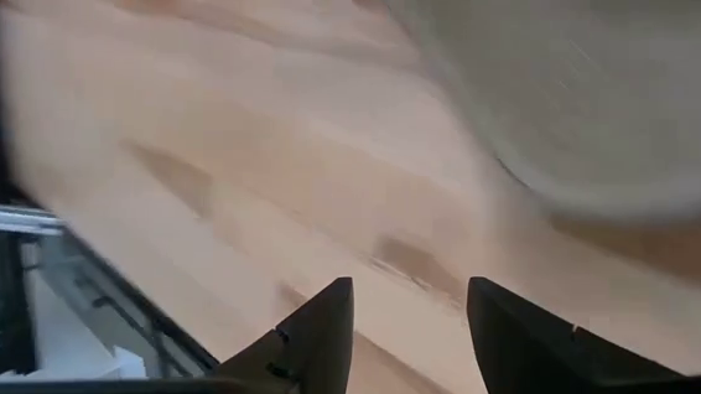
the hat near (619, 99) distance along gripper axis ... 0.028 meters.
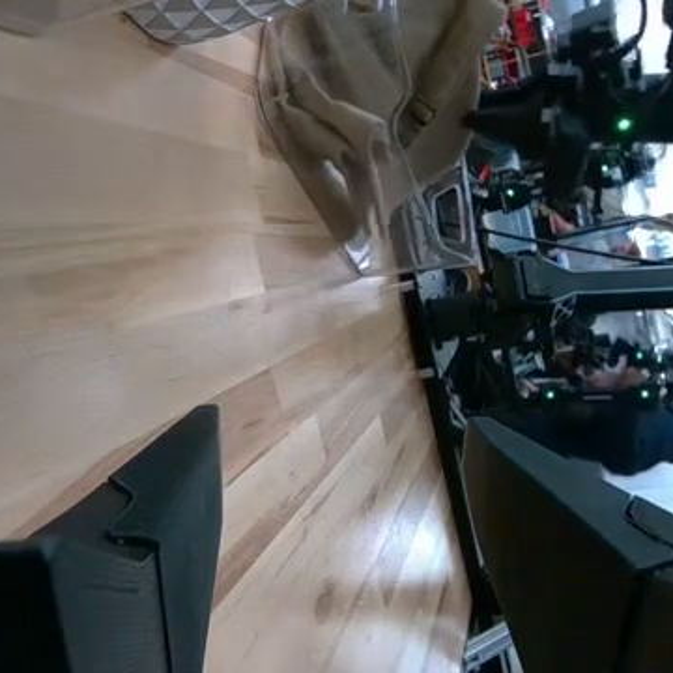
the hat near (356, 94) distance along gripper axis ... 0.427 meters.
